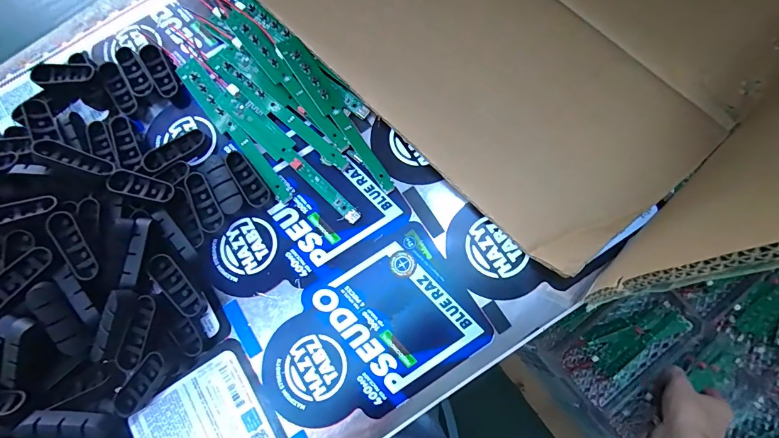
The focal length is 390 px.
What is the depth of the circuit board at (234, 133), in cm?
29.0
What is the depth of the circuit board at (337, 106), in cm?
28.5
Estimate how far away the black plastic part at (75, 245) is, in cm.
24.9
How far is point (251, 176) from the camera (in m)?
0.276
